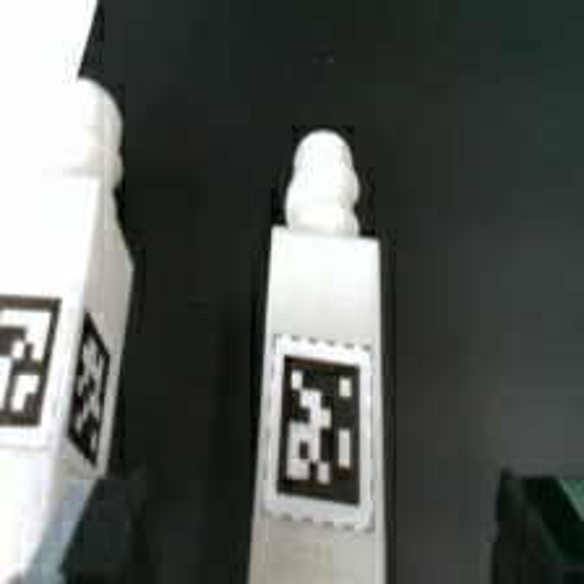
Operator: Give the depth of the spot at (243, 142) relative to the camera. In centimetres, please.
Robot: Roughly 16.0 centimetres from the viewpoint.
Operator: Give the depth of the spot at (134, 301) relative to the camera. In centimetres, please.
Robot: Roughly 14.0 centimetres from the viewpoint.
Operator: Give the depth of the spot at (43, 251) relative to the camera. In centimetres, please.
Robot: Roughly 10.9 centimetres from the viewpoint.
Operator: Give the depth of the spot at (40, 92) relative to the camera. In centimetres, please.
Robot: Roughly 16.2 centimetres from the viewpoint.
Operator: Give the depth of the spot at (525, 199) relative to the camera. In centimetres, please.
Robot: Roughly 15.9 centimetres from the viewpoint.
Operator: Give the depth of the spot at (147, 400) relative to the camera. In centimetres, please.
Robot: Roughly 13.1 centimetres from the viewpoint.
